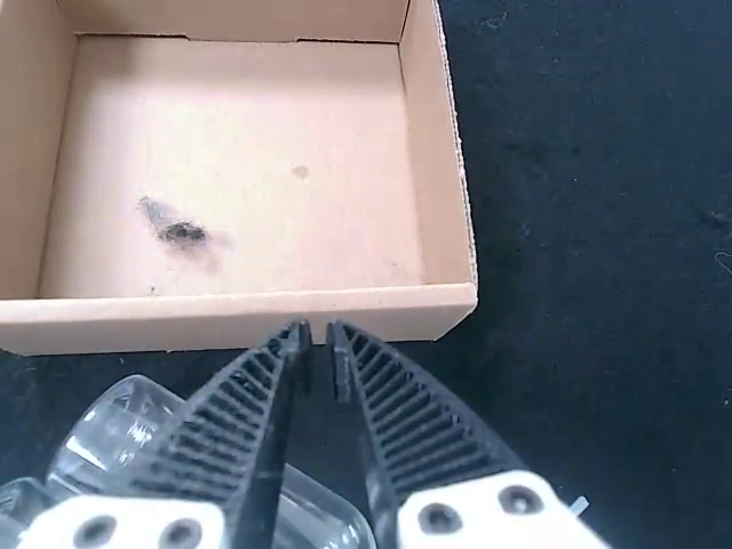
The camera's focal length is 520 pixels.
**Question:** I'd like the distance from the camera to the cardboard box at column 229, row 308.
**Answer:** Around 142 millimeters.

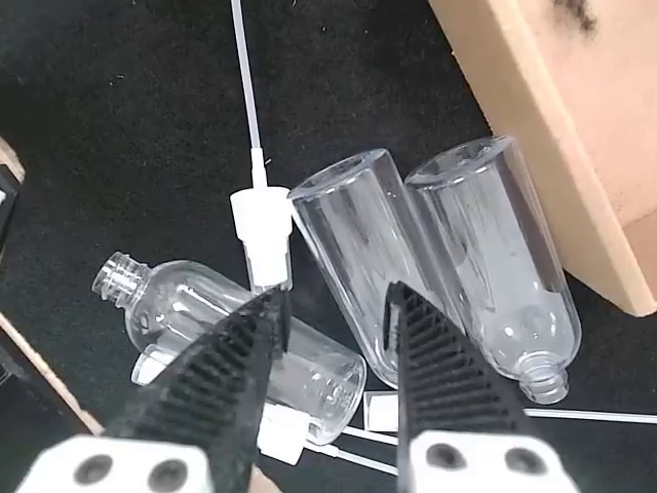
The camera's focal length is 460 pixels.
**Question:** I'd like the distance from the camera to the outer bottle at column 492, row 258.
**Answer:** Around 169 millimeters.

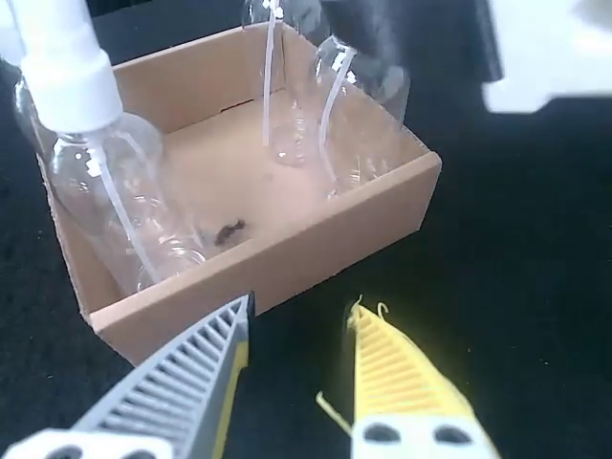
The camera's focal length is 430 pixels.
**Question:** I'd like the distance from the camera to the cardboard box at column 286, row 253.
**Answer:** Around 178 millimeters.

